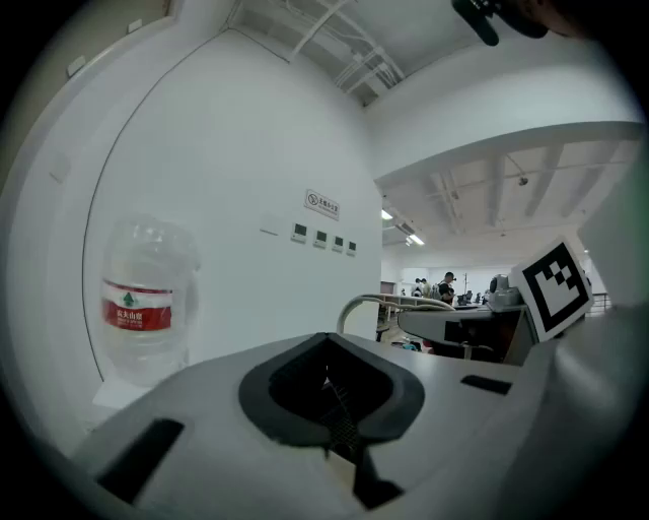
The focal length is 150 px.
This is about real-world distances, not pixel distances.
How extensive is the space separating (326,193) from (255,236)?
0.523 m

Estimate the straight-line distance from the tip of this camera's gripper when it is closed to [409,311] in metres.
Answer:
0.099

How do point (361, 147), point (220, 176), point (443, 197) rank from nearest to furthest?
point (220, 176) < point (361, 147) < point (443, 197)

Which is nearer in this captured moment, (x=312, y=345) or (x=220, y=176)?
(x=312, y=345)

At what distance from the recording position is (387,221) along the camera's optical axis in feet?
14.683

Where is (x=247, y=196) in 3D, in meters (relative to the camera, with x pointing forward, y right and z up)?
(0.611, -0.337, 0.279)

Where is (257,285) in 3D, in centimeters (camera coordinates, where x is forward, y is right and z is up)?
(61.7, -28.5, -11.3)

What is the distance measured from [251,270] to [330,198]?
635 millimetres

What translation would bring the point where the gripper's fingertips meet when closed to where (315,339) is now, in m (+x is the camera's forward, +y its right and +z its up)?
(-0.014, -0.013, -0.001)

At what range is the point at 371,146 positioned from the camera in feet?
4.557

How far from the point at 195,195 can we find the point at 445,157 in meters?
1.688

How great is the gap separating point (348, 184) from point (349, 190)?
0.166ft

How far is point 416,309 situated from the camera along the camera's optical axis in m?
0.152

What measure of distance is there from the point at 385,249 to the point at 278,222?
479.3cm

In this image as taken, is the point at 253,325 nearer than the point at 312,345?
No

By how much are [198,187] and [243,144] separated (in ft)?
1.039

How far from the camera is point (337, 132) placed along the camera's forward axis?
104.6 centimetres

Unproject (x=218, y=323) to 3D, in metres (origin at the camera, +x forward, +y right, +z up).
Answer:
(0.501, -0.409, -0.250)

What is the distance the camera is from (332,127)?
1.014 metres

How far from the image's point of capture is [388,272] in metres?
4.872

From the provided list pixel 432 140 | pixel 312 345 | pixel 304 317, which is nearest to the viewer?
pixel 312 345

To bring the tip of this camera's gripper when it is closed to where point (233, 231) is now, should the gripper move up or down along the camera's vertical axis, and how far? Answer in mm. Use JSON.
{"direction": "up", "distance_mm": 170}

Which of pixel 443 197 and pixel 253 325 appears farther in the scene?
pixel 443 197

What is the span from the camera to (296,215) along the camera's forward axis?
76.5 centimetres

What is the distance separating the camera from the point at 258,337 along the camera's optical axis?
59.3 cm

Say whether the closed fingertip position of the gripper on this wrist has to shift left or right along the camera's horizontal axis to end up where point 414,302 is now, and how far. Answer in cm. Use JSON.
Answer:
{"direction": "right", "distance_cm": 9.6}

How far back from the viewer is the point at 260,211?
64.5 cm
